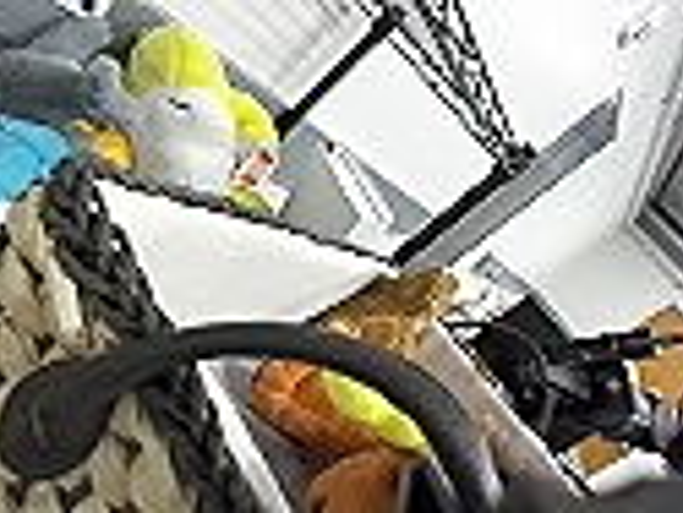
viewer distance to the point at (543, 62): 123cm
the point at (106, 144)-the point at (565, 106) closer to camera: the point at (106, 144)
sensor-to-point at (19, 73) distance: 49cm
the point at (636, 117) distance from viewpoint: 190cm
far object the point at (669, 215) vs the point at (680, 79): the point at (669, 215)
